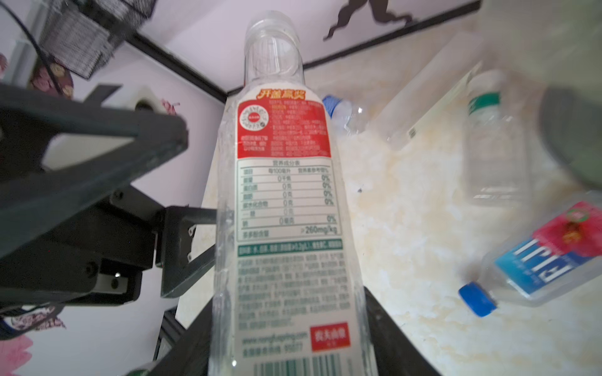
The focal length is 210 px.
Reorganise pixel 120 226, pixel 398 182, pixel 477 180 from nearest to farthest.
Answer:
pixel 120 226 → pixel 477 180 → pixel 398 182

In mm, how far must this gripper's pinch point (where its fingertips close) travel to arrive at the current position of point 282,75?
99

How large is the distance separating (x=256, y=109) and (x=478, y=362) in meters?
0.37

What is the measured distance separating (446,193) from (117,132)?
0.38 m

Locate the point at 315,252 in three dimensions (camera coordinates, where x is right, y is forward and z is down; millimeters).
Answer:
(8, 72, 24)

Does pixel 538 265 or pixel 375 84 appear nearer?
pixel 538 265

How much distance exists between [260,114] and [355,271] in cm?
6.8

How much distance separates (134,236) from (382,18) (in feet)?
1.77

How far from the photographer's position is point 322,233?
7.5 cm

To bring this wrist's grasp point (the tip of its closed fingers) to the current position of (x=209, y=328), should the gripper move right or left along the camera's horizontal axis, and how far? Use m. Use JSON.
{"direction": "left", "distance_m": 0.026}

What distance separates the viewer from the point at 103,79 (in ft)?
1.84

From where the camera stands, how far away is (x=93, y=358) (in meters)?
0.56

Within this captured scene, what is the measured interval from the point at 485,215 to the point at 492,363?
0.16 metres

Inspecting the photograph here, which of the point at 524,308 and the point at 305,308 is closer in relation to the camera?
the point at 305,308

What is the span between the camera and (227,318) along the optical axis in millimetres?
66

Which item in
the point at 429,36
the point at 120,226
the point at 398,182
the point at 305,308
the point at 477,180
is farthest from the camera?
the point at 429,36

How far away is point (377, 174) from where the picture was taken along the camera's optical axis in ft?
1.24

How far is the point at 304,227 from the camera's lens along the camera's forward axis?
0.07m

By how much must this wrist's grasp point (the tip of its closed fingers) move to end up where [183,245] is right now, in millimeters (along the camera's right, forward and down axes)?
(-85, 74, 0)

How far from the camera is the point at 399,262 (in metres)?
0.33

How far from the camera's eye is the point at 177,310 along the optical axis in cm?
65.1

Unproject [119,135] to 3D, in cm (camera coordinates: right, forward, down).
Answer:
(-6.6, 8.1, -1.6)

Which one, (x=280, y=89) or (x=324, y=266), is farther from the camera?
(x=280, y=89)

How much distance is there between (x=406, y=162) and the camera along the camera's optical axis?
1.164ft

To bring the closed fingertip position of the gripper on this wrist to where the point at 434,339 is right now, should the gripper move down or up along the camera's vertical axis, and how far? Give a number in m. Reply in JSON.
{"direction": "down", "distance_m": 0.151}

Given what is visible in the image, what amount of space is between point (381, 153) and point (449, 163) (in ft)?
0.34

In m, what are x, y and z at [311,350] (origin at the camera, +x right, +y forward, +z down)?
(0.006, 0.061, 0.047)
